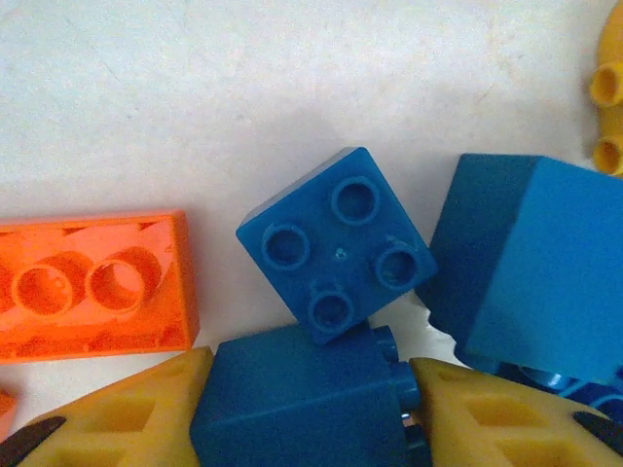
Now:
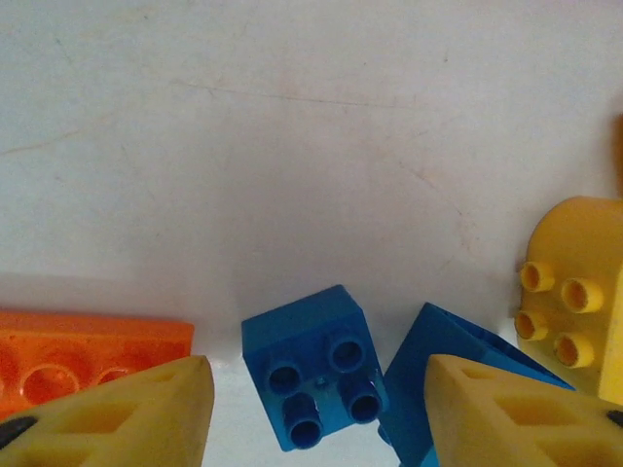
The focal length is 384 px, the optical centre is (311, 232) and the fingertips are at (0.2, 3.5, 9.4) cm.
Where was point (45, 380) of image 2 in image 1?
[37, 283]
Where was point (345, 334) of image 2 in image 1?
[348, 176]
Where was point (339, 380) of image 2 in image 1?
[361, 246]
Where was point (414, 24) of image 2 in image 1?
out of view
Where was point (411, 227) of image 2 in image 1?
[426, 57]
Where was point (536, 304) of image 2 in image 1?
[621, 119]
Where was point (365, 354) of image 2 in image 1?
[379, 198]
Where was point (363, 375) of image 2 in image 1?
[387, 230]
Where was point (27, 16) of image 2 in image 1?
out of view
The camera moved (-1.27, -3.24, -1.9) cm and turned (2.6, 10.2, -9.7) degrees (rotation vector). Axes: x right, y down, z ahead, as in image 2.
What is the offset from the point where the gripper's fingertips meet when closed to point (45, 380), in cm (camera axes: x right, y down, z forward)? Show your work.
Match in image 1: (37, 283)
Lens distortion: small
Without the rotation = (37, 283) rotated by (-2.6, -10.2, 9.7) degrees = (-92, 249)
Shift in x = -92 - 45 = -137 px
Pixels from centre = -92 - 311 = -403 px
Depth = (focal length × move right - pixels from centre × move ahead) / shift = (384 × (-1.27) - (-403) × (-1.9)) / (-137) = (-487.68 - 765.7) / (-137) = -1253.38 / (-137) = 9.1 cm
Right of the camera = (x - centre x) × depth / focal length = (45 - 311) × 9.1 / 384 = -6.3 cm
Down from the camera = (y - centre y) × depth / focal length = (380 - 232) × 9.1 / 384 = 3.5 cm
From the fingertips = (right, down, depth) - fingertips = (-6.3, 3.5, 9.1) - (0.2, 3.5, 9.4) = (-6.5, 0.0, -0.3) cm
Is that point where the fingertips would close? no
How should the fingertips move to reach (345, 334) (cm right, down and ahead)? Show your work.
Match in image 1: (348, 176)
Lens distortion: small
Without the rotation = (348, 176) rotated by (-2.6, -10.2, 9.7) degrees = (287, 195)
Shift in y = 195 - 334 = -139 px
Pixels from centre = 195 - 232 = -37 px
Depth = (focal length × move down - pixels from centre × move ahead) / shift = (384 × (-3.24) - (-37) × (-1.9)) / (-139) = (-1244.16 - 70.3) / (-139) = -1314.46 / (-139) = 9.5 cm
Right of the camera = (x - centre x) × depth / focal length = (345 - 311) × 9.5 / 384 = 0.8 cm
Down from the camera = (y - centre y) × depth / focal length = (334 - 232) × 9.5 / 384 = 2.5 cm
From the fingertips = (right, down, depth) - fingertips = (0.8, 2.5, 9.5) - (0.2, 3.5, 9.4) = (0.6, -1.0, 0.1) cm
Is that point where the fingertips would close? yes
